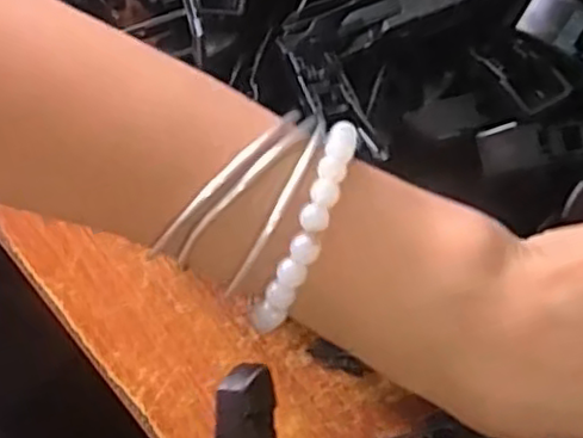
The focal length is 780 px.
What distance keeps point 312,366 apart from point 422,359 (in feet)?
0.341

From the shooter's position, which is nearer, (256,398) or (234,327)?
(256,398)

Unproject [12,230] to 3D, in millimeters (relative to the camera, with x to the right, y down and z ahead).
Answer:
(-117, 5, 325)

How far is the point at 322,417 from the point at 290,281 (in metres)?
0.126

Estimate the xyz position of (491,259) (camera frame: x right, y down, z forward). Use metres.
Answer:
(0.055, 0.011, 0.213)

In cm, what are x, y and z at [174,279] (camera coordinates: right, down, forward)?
(-4.9, 2.5, 32.4)

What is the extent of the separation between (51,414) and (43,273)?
228mm

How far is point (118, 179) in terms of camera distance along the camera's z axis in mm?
196

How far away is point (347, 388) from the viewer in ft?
1.038

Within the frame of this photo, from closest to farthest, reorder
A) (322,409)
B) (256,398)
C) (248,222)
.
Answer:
(248,222), (256,398), (322,409)

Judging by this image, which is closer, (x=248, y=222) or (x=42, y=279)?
(x=248, y=222)

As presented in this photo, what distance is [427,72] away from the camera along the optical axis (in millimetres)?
283

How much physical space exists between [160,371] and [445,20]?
172 mm

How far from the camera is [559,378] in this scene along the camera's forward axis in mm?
214

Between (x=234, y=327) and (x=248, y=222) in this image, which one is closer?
(x=248, y=222)

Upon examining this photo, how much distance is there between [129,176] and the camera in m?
0.196

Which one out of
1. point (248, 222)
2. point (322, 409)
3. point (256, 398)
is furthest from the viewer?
point (322, 409)

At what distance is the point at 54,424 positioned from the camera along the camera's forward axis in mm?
514

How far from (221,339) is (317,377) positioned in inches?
1.66

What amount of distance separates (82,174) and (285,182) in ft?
0.170

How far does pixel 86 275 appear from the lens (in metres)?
0.321

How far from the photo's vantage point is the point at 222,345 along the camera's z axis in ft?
1.037

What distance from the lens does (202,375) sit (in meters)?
0.312
